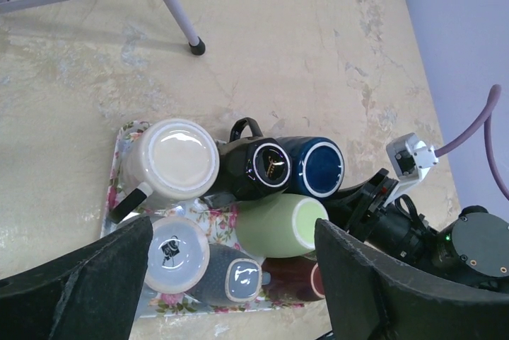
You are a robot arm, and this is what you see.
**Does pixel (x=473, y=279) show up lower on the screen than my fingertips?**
Yes.

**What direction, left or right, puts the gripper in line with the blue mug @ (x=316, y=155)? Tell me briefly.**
Confirmed: right.

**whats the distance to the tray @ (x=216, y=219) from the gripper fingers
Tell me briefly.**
My estimate: 250 mm.

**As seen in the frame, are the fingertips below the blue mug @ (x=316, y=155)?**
Yes.

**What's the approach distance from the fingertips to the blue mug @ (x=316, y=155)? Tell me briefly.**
About 186 mm, forward only.

